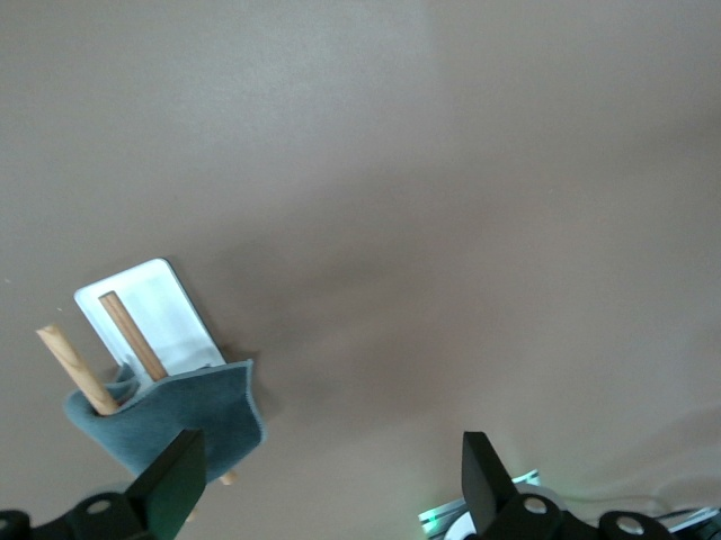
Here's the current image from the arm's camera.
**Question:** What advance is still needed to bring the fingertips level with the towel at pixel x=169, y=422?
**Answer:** 0.248 meters or so.

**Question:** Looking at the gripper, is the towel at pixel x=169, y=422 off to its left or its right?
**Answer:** The answer is left.

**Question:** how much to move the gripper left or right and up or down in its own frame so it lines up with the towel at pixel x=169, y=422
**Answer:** It's 0.179 meters left and 0.103 meters down.

